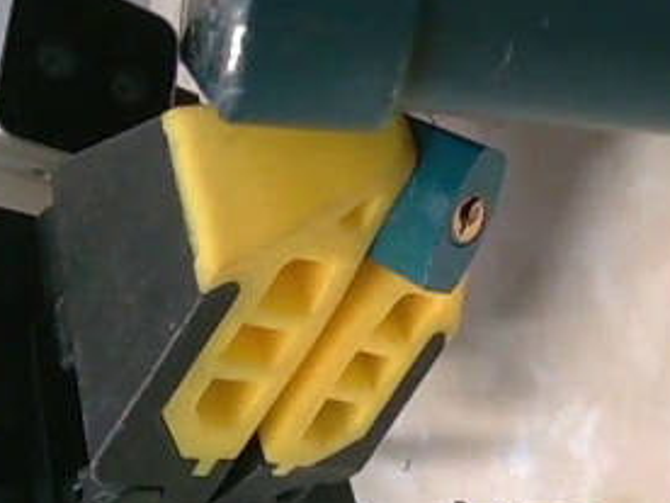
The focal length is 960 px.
Query: Is the padlock at x=445, y=217 nearer the camera than the spot at x=462, y=392 is?
(A) No
(B) Yes
Result: B
Query: Tell me how far it is between the padlock at x=445, y=217 and the spot at x=47, y=139.
(A) 0.034 metres
(B) 0.059 metres
(C) 0.102 metres
(D) 0.020 metres
Result: C
Query: Distance of the spot at x=151, y=42 relative to the spot at x=88, y=275?
(A) 0.173 metres
(B) 0.039 metres
(C) 0.082 metres
Result: C
Query: What's the spatial distance between the spot at x=462, y=392 and the spot at x=404, y=261?
(A) 0.033 metres
(B) 0.061 metres
(C) 0.116 metres
Result: C
